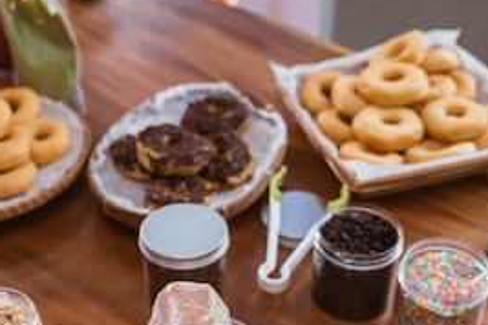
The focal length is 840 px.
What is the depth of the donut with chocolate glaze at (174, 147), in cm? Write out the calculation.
Endpoints: (135, 151), (213, 151)
True span ≈ 13.9 cm
Span in pixels = 213 − 135 = 78 px
Depth = focal length × true span / span in pixels = 840 × 13.9 / 78 = 149.7 cm
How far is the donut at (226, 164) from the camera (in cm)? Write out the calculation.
Endpoints: (229, 131), (229, 188)
True span ≈ 10.0 cm
Span in pixels = 188 − 131 = 57 px
Depth = focal length × true span / span in pixels = 840 × 10.0 / 57 = 147.4 cm
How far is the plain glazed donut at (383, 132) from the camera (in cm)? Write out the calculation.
Endpoints: (351, 127), (424, 131)
True span ≈ 13.1 cm
Span in pixels = √((424 − 351)² + (131 − 127)²) = 73 px
Depth = focal length × true span / span in pixels = 840 × 13.1 / 73 = 150.7 cm
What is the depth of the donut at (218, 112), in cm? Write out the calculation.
Endpoints: (182, 117), (247, 116)
True span ≈ 12.5 cm
Span in pixels = √((247 − 182)² + (117 − 116)²) = 65 px
Depth = focal length × true span / span in pixels = 840 × 12.5 / 65 = 161.5 cm
